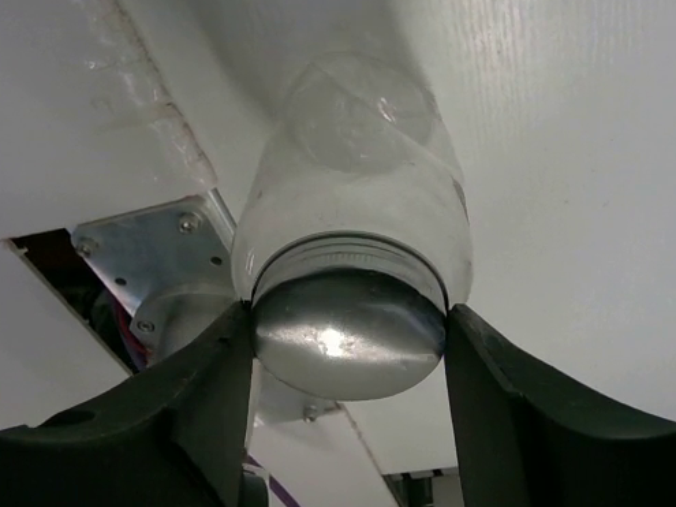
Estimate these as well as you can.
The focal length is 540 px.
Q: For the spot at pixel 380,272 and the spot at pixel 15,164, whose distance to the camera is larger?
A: spot at pixel 15,164
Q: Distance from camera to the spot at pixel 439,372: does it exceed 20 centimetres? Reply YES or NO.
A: YES
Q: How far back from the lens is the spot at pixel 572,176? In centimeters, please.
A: 25.5
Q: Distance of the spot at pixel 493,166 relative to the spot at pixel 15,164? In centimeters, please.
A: 23.1
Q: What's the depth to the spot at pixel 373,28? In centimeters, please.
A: 21.3
